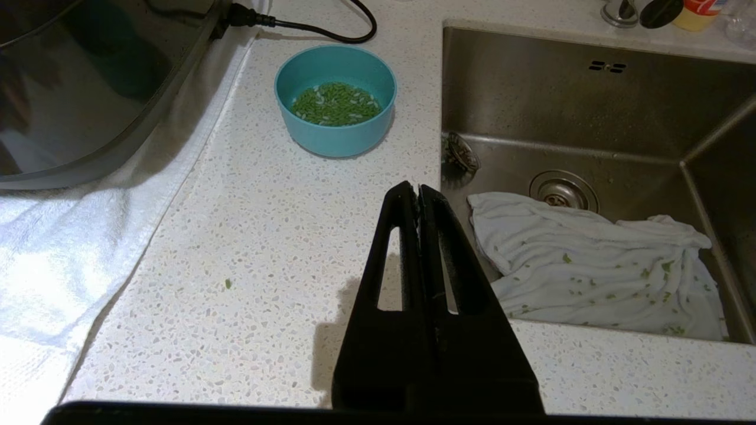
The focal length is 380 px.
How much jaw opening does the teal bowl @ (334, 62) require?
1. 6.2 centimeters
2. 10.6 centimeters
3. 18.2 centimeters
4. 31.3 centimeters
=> 2
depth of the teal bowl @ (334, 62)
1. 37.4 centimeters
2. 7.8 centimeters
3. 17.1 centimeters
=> 1
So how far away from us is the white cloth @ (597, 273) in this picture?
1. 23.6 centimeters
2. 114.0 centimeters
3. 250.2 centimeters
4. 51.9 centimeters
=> 4
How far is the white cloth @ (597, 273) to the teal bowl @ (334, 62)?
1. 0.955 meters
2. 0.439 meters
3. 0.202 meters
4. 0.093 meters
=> 2
